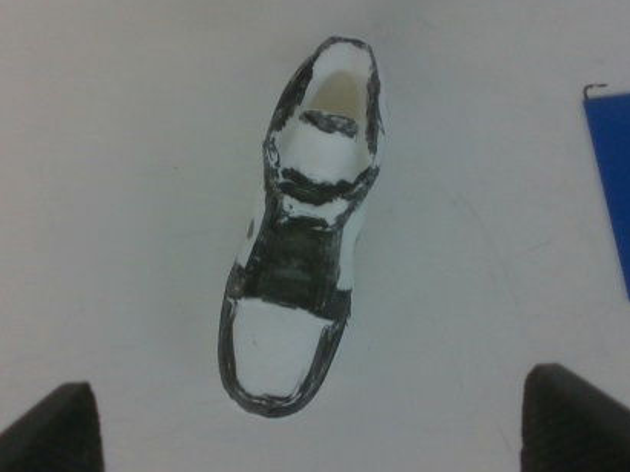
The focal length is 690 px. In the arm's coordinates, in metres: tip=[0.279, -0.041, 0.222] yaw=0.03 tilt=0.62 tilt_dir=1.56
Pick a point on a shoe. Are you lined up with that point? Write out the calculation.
Shoe: at (288, 284)
Spot straight below the gripper: (301, 418)
Offset right in the picture ≈ -0.003 m
Offset up in the picture ≈ 0.052 m
Picture right, in the arm's axes = (cos(yaw), sin(yaw)) = (cos(0.03), sin(0.03)) = (1.000, 0.030)
Picture up, in the arm's axes = (-sin(yaw), cos(yaw)) = (-0.030, 1.000)
Move = offset right × picture right + offset up × picture up = -0.003 × (1.000, 0.030) + 0.052 × (-0.030, 1.000) = (-0.005, 0.052) m
Target = tip + move = (0.279, -0.041) + (-0.005, 0.052) = (0.274, 0.011) m
Length of the move = √((-0.005)² + 0.052²) = 0.052 m
Lined up (within 0.02 m)? 0.052 ≥ 0.02, so no
